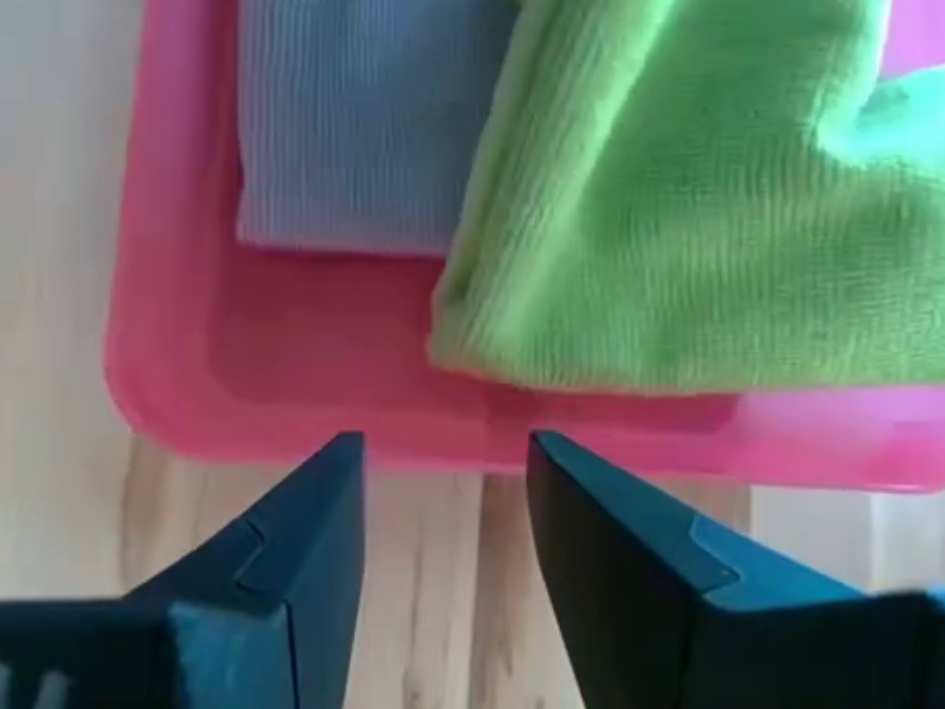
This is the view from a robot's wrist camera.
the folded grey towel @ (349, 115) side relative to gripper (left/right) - Left
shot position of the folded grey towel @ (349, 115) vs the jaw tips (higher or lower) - Higher
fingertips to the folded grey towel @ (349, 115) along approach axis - 9.8 cm
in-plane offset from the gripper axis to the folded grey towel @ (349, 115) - 2.1 cm to the left, 5.0 cm up
